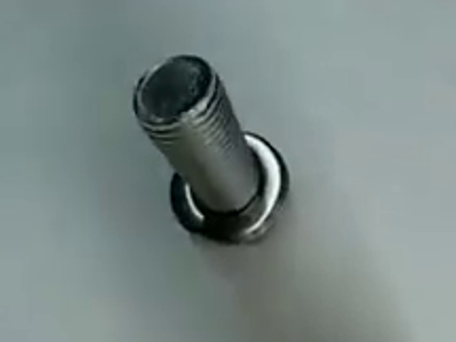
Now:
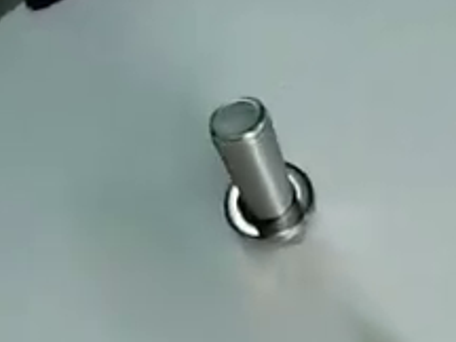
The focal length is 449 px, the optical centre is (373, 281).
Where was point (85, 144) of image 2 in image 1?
[49, 79]
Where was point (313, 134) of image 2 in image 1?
[304, 101]
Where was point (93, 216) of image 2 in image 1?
[41, 168]
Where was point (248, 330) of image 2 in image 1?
[184, 341]
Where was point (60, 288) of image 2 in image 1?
out of view
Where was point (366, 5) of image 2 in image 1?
out of view
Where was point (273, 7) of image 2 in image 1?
out of view
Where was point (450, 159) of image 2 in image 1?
out of view
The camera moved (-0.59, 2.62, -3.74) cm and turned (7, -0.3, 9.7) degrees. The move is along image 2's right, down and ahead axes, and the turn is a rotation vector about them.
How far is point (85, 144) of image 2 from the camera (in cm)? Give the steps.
Match in image 1: (49, 79)
Lens distortion: too large to triangulate
Depth by eye ≈ 19.9 cm
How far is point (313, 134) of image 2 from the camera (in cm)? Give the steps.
Match in image 1: (304, 101)
Lens distortion: too large to triangulate
Depth by eye ≈ 19.6 cm
